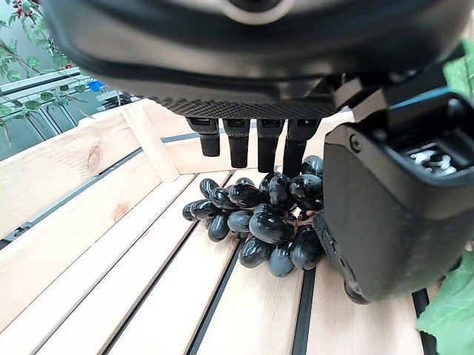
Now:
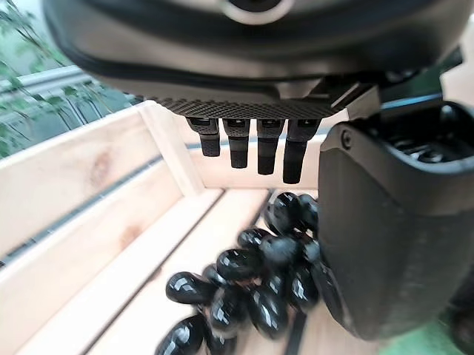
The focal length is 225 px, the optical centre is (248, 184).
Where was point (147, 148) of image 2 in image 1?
[129, 142]
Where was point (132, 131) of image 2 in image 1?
[117, 128]
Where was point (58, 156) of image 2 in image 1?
[61, 148]
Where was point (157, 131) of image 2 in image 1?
[137, 128]
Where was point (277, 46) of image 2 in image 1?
on the gripper
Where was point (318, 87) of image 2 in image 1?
on the gripper
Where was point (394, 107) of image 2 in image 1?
on the gripper
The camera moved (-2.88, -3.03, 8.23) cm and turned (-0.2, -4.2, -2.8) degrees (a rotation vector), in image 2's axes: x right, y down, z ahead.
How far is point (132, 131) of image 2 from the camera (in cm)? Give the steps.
Same point in image 1: (117, 128)
Lens distortion: small
With the camera's turn undone = (117, 128) rotated by (0.2, 4.2, 2.8) degrees = (141, 124)
Parallax in x = 141 − 132 = 9 px, too small to triangulate
Depth ≈ 27.7 cm
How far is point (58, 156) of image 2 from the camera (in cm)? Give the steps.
Same point in image 1: (61, 148)
Lens distortion: small
With the camera's turn undone = (61, 148) rotated by (0.2, 4.2, 2.8) degrees = (89, 141)
Parallax in x = 89 − 58 = 31 px
Pixels from centre = 89 − 248 = -159 px
Depth = (focal length × move right − pixels from centre × move ahead) / parallax = (225 × (-2.88) − (-159) × 8.23) / 31 = (-648 − (-1308.57)) / 31 = 660.57 / 31 = 21.3 cm
